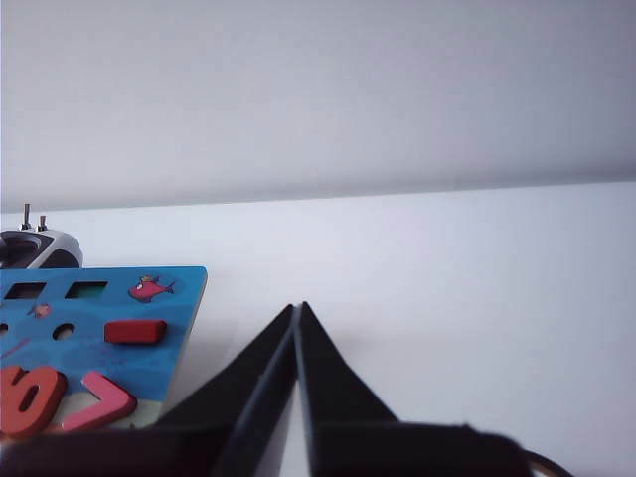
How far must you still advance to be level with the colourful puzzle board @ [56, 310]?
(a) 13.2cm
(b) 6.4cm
a
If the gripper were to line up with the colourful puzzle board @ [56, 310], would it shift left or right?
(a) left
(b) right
a
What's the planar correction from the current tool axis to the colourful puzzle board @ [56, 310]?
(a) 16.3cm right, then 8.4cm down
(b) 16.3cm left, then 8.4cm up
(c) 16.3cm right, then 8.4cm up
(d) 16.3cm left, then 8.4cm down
d
